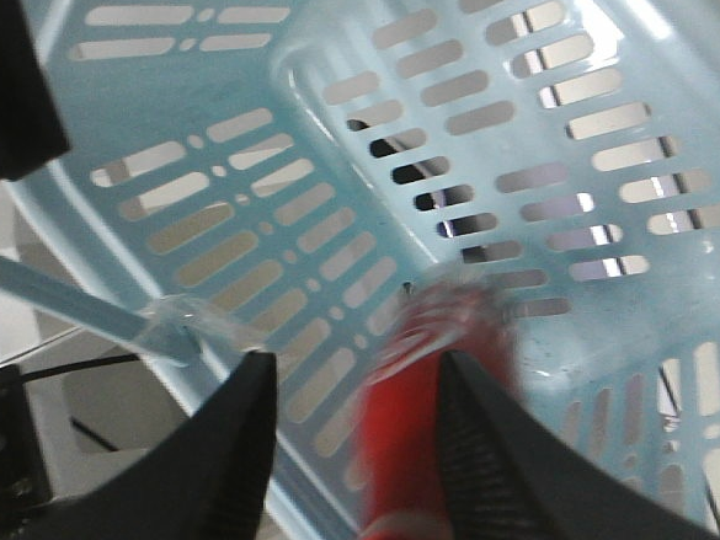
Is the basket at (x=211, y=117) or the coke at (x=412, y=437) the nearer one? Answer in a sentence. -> Between the coke at (x=412, y=437) and the basket at (x=211, y=117), the nearer to the camera turns out to be the coke.
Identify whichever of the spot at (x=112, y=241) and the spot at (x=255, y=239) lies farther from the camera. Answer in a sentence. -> Between the spot at (x=112, y=241) and the spot at (x=255, y=239), the one lying at greater depth is the spot at (x=255, y=239).
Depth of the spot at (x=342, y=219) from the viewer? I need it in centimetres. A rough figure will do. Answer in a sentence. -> The camera sees the spot at (x=342, y=219) at a depth of 35 cm.
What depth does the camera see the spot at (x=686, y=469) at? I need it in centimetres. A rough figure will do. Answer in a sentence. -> The spot at (x=686, y=469) appears at a camera distance of 22 cm.
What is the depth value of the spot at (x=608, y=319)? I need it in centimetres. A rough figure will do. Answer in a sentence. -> From where the picture was taken, the spot at (x=608, y=319) is about 31 cm away.
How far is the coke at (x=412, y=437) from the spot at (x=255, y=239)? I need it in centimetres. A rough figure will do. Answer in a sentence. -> In the real scene, the coke at (x=412, y=437) and the spot at (x=255, y=239) are separated by 17 cm, point to point.
